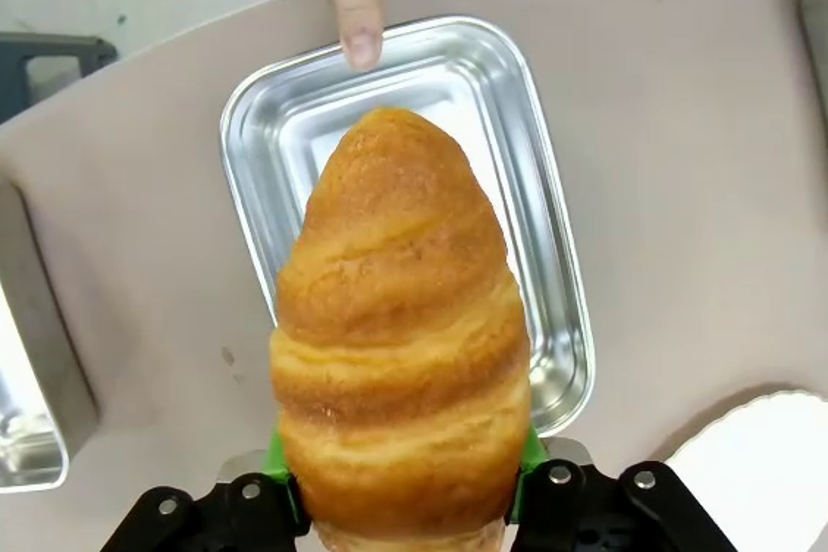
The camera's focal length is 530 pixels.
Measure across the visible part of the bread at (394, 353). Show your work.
True size ≈ 5.5 cm
Edge pixels: (270, 353), (529, 353)
Size in pixels = 529 - 270 = 259 px
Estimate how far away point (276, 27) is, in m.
0.247
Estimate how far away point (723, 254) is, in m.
0.258
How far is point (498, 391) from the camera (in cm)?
10.3
